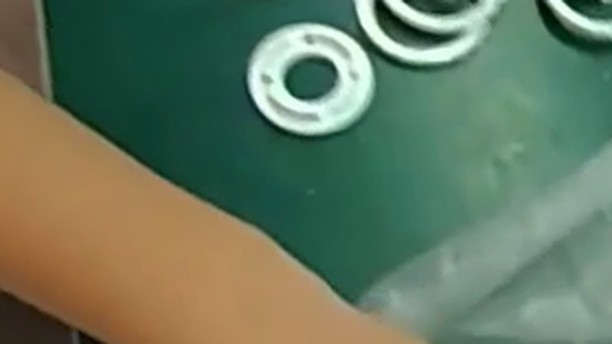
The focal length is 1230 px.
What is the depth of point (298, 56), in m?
0.455
